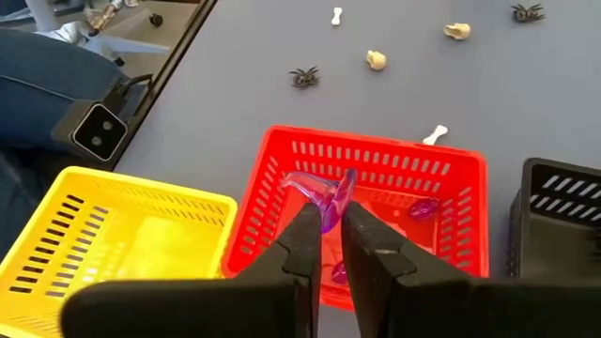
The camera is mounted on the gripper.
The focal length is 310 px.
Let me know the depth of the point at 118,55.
1466 mm
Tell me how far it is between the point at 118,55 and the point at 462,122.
1650 mm
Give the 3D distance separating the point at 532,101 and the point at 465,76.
62 mm
